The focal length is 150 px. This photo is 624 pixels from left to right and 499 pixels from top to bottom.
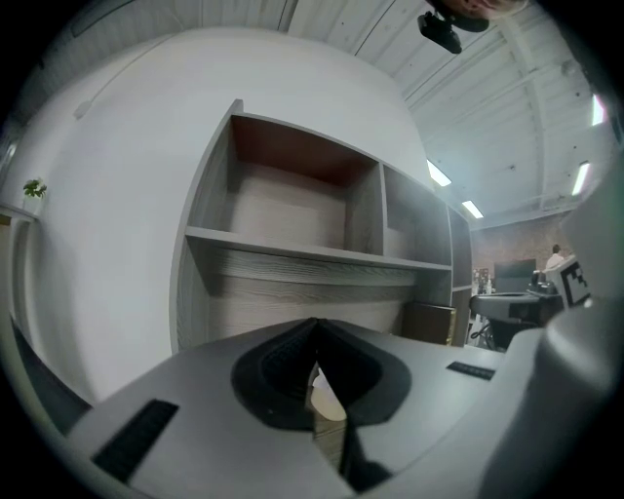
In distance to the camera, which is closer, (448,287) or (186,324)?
(186,324)

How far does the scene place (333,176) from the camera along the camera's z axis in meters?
0.347

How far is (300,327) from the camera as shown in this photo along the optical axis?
93 millimetres

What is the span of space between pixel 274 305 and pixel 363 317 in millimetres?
242

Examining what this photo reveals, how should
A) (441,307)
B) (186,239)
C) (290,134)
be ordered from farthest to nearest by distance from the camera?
(441,307) → (290,134) → (186,239)

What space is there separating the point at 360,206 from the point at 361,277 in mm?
177

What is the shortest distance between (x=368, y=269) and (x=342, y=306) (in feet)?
0.381

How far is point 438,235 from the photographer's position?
398 mm

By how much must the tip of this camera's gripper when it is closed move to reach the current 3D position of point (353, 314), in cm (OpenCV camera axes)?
(9.7, 11.8, 25.1)

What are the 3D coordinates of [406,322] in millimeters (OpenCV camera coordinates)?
(308, 243, 413)

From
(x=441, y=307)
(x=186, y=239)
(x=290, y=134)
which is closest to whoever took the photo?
(x=186, y=239)

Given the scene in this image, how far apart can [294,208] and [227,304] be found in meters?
0.257

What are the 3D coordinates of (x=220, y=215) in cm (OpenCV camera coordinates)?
(-19.4, -7.0, 27.7)

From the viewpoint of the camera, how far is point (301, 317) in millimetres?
313

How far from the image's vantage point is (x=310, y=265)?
318 mm

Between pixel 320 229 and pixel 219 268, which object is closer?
pixel 219 268

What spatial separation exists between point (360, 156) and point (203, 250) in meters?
0.345

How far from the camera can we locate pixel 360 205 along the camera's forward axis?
32.8 centimetres

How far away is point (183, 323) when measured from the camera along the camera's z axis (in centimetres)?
14.4

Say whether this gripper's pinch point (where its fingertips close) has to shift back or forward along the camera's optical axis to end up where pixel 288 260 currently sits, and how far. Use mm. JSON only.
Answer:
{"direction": "forward", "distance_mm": 191}

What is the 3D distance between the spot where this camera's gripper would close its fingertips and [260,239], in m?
0.120

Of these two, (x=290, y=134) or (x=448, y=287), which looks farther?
(x=448, y=287)

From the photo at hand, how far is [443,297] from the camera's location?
0.352 meters

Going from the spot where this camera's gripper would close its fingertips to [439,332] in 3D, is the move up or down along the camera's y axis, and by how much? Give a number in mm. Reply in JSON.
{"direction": "down", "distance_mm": 182}

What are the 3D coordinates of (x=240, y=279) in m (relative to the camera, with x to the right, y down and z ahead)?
(-0.146, 0.060, 0.274)

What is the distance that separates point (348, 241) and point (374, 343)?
0.989ft

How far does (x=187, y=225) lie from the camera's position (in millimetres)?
149
